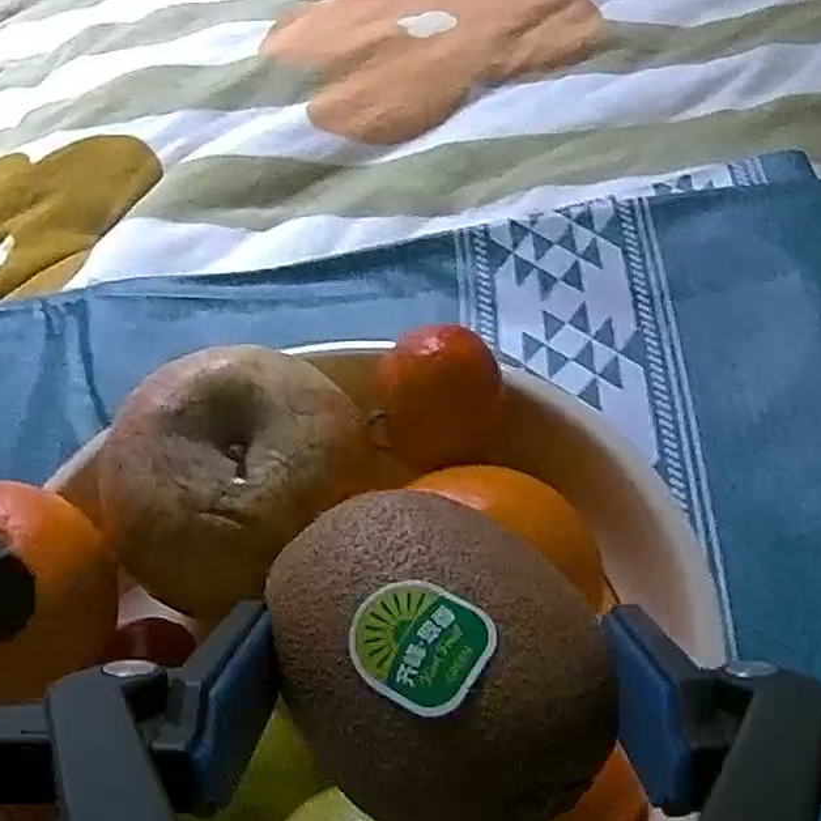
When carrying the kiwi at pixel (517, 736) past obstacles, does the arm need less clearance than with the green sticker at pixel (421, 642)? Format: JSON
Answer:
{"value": "no"}
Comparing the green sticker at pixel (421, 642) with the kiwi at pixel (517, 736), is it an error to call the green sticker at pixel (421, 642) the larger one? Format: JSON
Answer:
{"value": "yes"}
